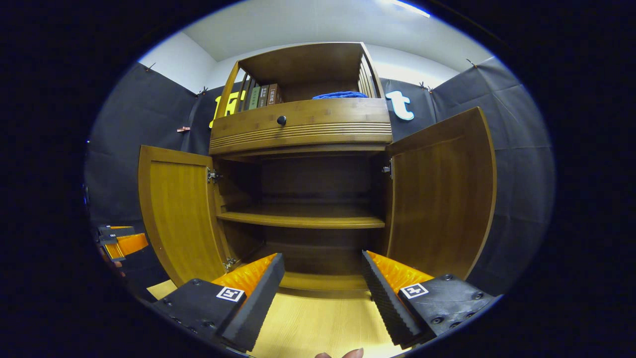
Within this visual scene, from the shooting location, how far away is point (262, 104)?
629 mm

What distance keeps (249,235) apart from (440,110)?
1588 millimetres

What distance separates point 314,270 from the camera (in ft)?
1.907

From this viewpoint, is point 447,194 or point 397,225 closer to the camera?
point 447,194

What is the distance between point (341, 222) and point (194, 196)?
1.423 ft

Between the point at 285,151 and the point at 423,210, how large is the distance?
1.154 ft

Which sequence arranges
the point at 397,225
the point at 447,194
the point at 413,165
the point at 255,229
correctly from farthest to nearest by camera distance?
the point at 255,229, the point at 397,225, the point at 413,165, the point at 447,194

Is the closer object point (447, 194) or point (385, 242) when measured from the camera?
point (447, 194)

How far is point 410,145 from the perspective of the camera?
25.9cm

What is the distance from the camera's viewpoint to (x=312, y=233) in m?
0.795

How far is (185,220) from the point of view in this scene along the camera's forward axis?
30.8 cm

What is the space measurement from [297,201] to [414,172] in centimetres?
60.6

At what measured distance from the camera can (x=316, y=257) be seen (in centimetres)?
69.3

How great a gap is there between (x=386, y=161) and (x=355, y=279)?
49.4 cm

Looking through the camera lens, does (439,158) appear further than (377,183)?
No

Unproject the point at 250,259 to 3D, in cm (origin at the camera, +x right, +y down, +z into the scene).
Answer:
(-31.5, 39.7, 60.6)

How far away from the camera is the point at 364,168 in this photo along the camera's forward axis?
2.473 feet

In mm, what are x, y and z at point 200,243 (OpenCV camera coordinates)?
(-362, 210, 352)

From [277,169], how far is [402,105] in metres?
0.995

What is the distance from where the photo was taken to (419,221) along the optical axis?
23.6 centimetres

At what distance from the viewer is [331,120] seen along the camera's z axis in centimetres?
37.5

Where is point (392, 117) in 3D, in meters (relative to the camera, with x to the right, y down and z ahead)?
(0.497, -0.509, 0.920)

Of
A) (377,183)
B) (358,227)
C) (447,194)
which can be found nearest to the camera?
(447,194)
